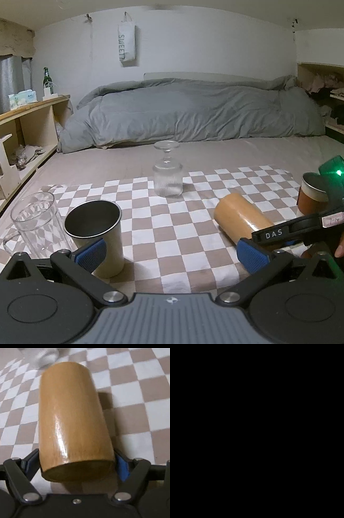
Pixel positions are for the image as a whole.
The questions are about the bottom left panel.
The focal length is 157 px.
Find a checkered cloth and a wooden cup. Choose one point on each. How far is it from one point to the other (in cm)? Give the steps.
Checkered cloth: pixel (138, 377), depth: about 20.3 cm
Wooden cup: pixel (73, 419), depth: about 11.9 cm
Offset in the image plane: about 10.3 cm
Depth offset = 20.3 - 11.9 = 8.4 cm
Distance = sqrt(offset in the image plane^2 + depth offset^2) = sqrt(10.3^2 + 8.4^2) = 13.3 cm
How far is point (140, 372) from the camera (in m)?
0.20
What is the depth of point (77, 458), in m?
0.10
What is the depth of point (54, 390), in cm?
13.9
